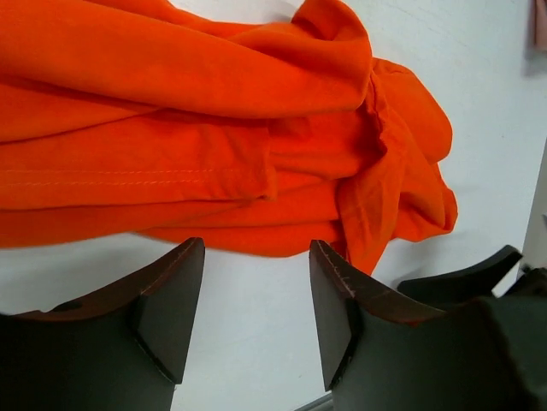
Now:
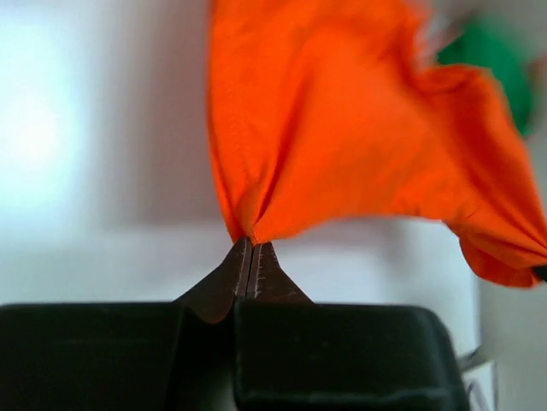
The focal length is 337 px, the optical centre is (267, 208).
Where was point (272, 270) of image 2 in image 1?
on the gripper
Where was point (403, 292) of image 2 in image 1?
[439, 257]
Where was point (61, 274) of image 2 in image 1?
out of view
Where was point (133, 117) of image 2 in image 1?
out of view
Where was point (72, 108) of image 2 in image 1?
out of view
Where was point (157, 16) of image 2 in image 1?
out of view
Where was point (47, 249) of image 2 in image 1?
out of view
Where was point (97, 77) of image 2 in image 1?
out of view
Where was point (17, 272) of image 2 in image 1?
out of view
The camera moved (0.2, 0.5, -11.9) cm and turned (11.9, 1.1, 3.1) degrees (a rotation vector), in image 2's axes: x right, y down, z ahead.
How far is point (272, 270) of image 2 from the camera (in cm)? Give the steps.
Match in image 1: it moves with the camera, so can't triangulate
Depth by eye ≈ 10.3 cm
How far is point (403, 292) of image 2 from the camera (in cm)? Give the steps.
Match in image 1: (439, 257)
Lens distortion: small
With the camera's turn undone = (439, 257) rotated by (-11.9, -1.1, -3.1) degrees = (444, 321)
Shift in x = 444 − 403 = 41 px
Pixels from centre = 444 − 267 = 177 px
Depth = (focal length × move right − pixels from centre × move ahead) / shift = (337 × 0.2 − 177 × (-11.9)) / 41 = (67.4 − (-2106.3)) / 41 = 2173.7 / 41 = 53.0 cm
